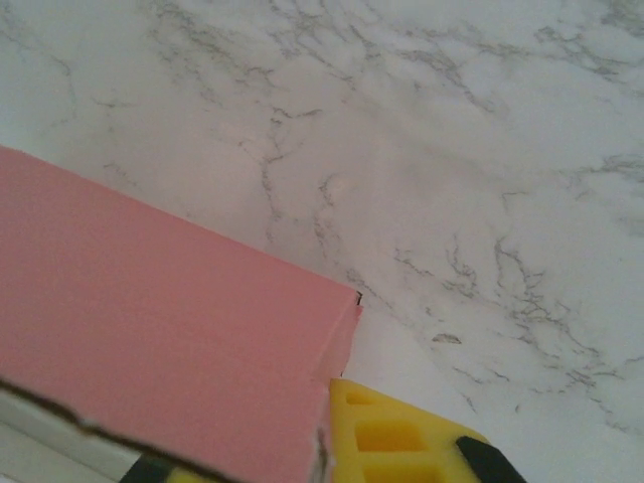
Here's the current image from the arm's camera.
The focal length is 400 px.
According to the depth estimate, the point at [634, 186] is 221 millimetres from the camera.
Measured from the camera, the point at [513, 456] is 197 millimetres away.
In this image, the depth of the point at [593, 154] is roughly 225 millimetres.
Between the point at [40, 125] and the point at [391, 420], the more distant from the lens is the point at [40, 125].
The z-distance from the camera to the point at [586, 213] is 219 millimetres.
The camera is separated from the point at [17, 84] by 246 millimetres.
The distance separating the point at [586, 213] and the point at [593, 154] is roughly 36 millimetres.
